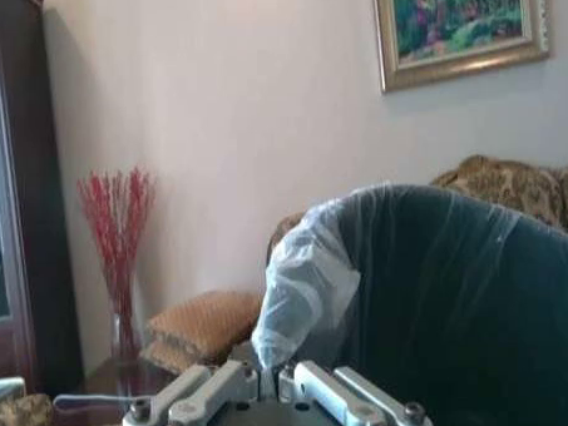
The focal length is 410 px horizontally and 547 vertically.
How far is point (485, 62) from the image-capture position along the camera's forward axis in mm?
2156

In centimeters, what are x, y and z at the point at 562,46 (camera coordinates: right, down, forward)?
(136.6, -61.5, 215.9)

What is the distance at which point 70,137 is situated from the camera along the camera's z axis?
7.090 ft

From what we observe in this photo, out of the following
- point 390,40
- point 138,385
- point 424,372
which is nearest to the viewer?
point 424,372

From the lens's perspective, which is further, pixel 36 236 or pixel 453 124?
pixel 453 124

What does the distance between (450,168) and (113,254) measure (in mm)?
1747

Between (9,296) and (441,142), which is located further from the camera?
(441,142)

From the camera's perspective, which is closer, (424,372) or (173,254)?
(424,372)

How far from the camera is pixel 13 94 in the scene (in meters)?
1.81

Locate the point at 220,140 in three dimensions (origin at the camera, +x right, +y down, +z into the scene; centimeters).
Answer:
(-34.8, -29.1, 216.4)

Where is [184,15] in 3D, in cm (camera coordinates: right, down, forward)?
(-53.9, -80.0, 215.8)

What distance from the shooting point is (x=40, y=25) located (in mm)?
2103

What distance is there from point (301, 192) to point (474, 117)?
0.92 meters

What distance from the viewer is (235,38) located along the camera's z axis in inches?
85.07

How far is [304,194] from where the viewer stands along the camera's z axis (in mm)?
2165

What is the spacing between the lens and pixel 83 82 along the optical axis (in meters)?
2.16

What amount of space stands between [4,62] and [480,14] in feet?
7.62

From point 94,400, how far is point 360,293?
168.2cm

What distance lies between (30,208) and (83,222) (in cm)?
34.0

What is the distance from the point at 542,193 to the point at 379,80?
826mm

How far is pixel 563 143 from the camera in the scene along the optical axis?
2.16 m

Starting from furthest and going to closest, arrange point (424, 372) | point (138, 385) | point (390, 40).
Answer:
point (390, 40) > point (138, 385) > point (424, 372)

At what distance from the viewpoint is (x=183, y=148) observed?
2.16 metres
